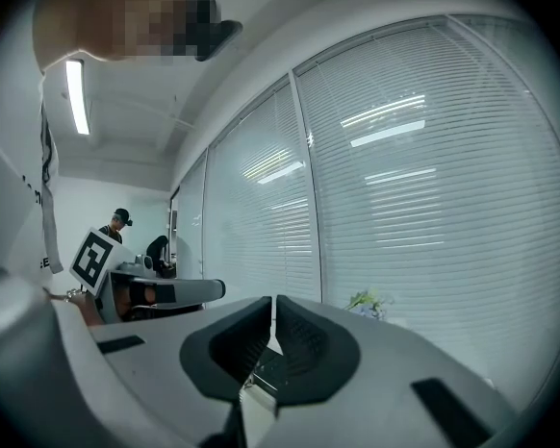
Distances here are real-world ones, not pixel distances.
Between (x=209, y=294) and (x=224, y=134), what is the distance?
4.773 ft

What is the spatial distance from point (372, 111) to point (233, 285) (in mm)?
1147

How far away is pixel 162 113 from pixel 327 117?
255.4 centimetres

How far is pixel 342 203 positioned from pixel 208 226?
3.492 ft

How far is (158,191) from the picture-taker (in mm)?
2188

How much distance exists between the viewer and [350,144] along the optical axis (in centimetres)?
48.2

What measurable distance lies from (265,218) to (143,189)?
2.79m

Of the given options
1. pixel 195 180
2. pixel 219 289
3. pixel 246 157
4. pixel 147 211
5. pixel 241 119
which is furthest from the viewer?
pixel 147 211

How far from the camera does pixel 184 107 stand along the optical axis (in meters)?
1.55

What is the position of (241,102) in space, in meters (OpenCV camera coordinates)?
(-0.313, -1.039, 0.998)

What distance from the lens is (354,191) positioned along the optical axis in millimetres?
471

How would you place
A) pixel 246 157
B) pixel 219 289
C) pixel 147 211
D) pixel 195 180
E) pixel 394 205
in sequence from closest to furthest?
pixel 219 289
pixel 394 205
pixel 246 157
pixel 195 180
pixel 147 211

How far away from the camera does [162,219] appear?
2208mm

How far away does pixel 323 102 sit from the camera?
0.56 meters

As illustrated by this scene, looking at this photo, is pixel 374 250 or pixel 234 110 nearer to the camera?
pixel 374 250

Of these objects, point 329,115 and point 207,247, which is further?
point 207,247

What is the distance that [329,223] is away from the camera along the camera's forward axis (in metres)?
0.52

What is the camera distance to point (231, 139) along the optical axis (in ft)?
3.48

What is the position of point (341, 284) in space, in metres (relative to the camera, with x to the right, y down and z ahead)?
(0.216, 0.211, 0.473)

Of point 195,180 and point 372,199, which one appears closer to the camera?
point 372,199

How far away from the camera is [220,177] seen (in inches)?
42.98

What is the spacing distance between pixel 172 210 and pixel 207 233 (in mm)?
1780

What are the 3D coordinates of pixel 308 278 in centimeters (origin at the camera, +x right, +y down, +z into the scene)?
(11.4, 21.7, 55.6)
